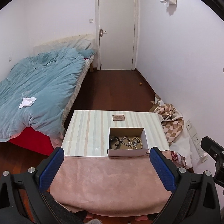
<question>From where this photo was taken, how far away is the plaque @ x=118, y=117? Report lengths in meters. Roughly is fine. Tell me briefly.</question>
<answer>Estimated at 0.66 meters.</answer>
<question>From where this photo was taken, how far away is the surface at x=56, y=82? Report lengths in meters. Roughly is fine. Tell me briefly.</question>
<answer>Estimated at 0.74 meters.</answer>
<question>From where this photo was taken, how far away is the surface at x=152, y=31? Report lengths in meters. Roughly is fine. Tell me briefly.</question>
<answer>Estimated at 1.30 meters.</answer>
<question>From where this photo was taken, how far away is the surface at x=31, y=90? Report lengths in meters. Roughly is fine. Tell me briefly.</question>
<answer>Estimated at 0.69 meters.</answer>
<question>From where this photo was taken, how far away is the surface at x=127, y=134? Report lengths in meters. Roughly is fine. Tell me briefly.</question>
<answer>Estimated at 0.54 meters.</answer>
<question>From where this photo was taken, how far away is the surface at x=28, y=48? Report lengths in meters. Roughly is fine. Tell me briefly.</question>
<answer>Estimated at 1.64 meters.</answer>
